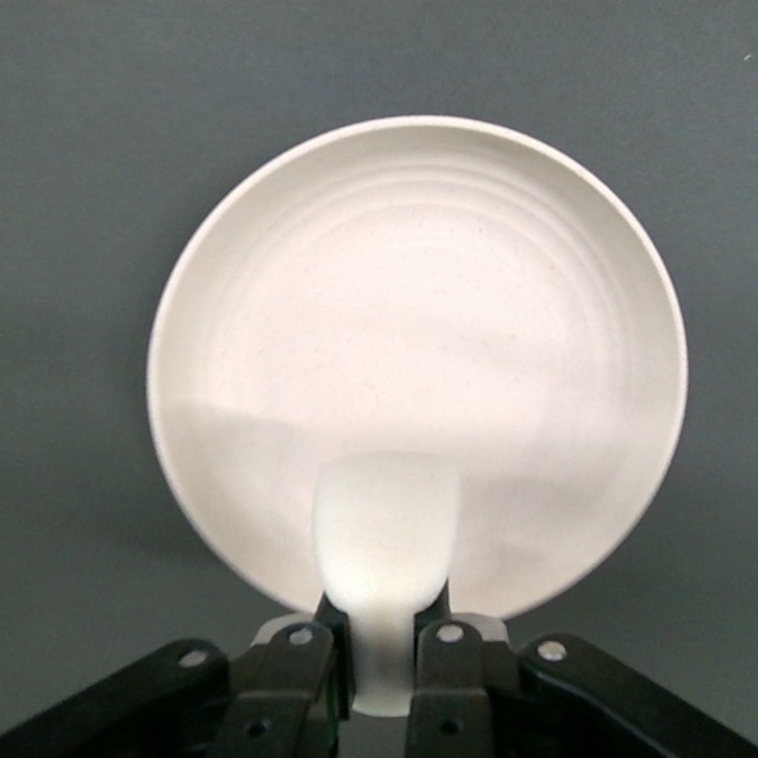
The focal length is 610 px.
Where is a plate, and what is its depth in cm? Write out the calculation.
Pixel: (419, 316)
Edge pixels: (149, 356), (686, 374)
Apparent size = √((686 - 149)² + (374 - 356)²) = 537 px
Actual size ≈ 19.6 cm
Distance from the camera = focal length × actual size / apparent size = 610 × 19.6 / 537 = 22.3 cm
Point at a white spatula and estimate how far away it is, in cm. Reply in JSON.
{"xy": [382, 553], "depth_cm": 13.9}
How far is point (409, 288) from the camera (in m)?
0.23
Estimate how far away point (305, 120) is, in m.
0.22
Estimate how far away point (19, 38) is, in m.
0.20
